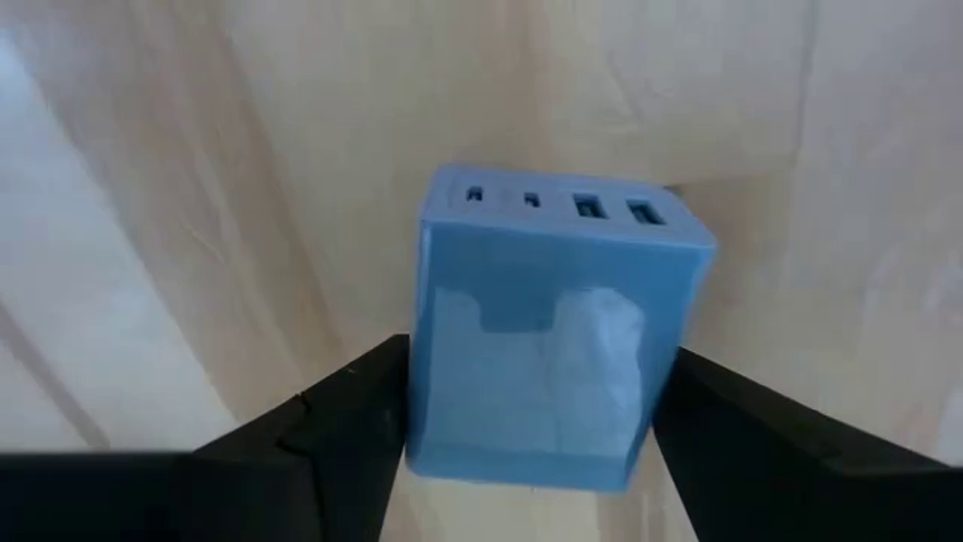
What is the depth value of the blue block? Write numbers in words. Seven centimetres
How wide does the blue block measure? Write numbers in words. Four centimetres
